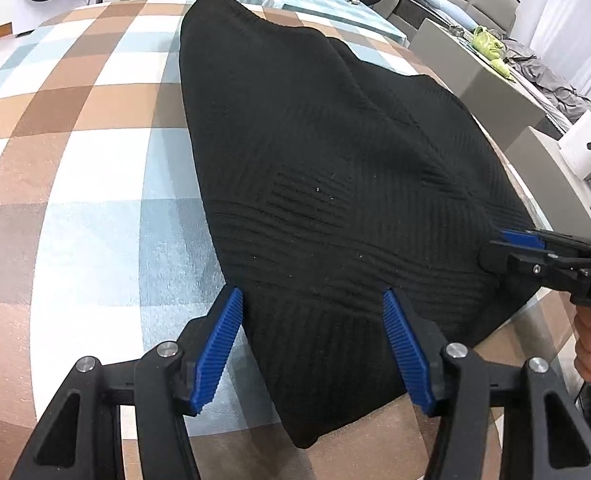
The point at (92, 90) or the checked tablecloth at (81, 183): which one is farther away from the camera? point at (92, 90)
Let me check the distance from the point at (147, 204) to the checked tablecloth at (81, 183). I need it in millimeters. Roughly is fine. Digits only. 53
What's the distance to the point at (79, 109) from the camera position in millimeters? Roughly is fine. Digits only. 184
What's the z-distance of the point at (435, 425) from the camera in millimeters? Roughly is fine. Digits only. 146
